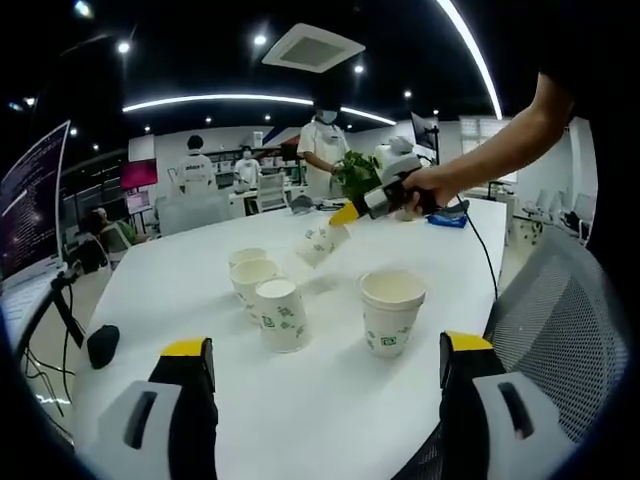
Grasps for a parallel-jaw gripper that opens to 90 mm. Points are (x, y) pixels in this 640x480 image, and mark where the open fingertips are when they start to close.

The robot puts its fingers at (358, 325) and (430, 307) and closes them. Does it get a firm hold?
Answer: Yes

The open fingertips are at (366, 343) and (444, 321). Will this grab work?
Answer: No

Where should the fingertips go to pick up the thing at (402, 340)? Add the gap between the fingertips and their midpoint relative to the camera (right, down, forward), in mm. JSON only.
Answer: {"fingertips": [[352, 301], [428, 307]], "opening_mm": 90, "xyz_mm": [75, 75, 224]}

